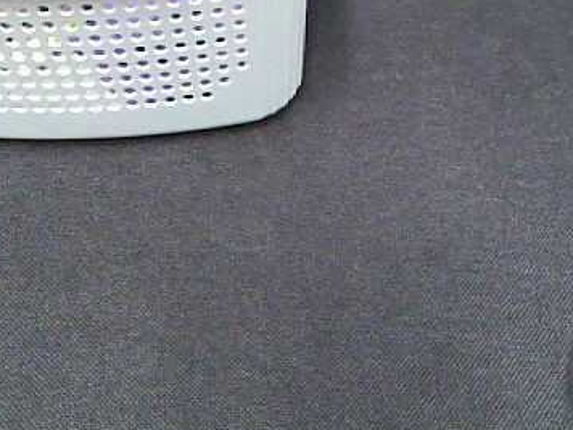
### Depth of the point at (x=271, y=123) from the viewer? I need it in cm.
44.4 cm.

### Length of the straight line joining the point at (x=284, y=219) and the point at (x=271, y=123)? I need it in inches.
2.5 in.

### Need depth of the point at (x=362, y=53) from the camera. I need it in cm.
47.2 cm.

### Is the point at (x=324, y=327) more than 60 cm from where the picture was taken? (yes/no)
No.

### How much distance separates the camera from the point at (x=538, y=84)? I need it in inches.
18.0 in.

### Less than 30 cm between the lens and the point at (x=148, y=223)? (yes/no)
No.

